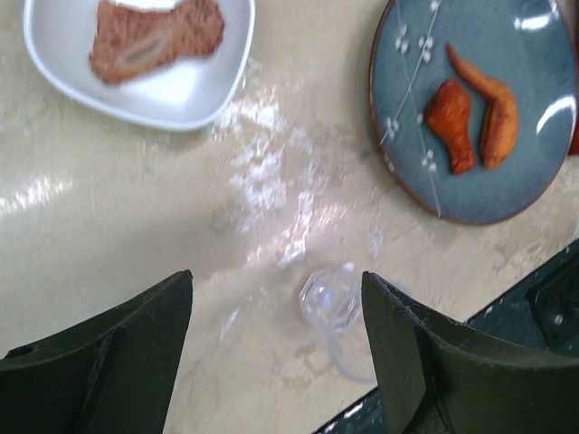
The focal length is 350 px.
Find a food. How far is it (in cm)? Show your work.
Pixel: (136, 41)
Edges: (94, 42), (220, 42)
Size in pixels = 220 - 94 = 126 px
Actual size ≈ 7.0 cm
Depth = focal length * actual size / size in pixels = 350 * 7.0 / 126 = 19.4 cm
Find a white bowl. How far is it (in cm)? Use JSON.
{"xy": [184, 95], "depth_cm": 22.3}
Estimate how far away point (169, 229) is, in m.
0.23
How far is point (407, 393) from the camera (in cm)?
8.9
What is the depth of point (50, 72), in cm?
16.6
